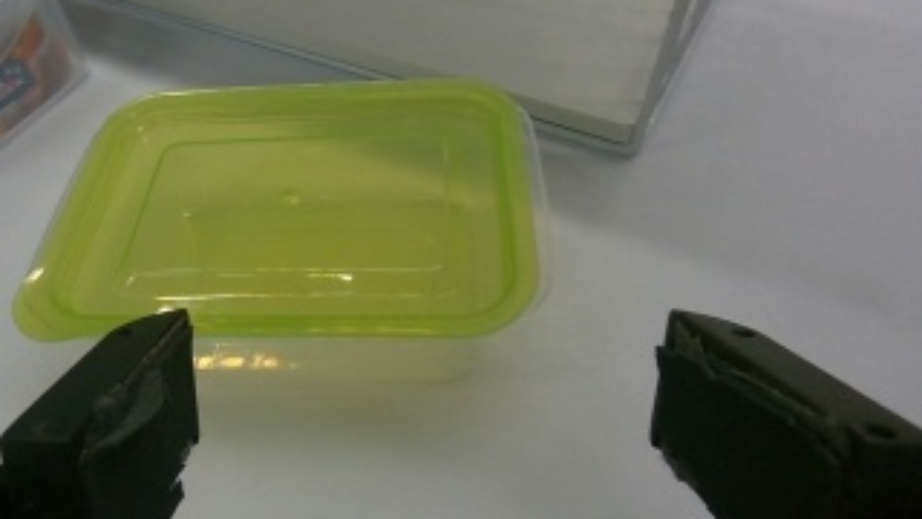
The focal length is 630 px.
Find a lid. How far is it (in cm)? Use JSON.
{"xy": [292, 209], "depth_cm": 20.4}
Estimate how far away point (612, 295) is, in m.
0.226
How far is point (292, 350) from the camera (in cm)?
22.5
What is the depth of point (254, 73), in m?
0.326
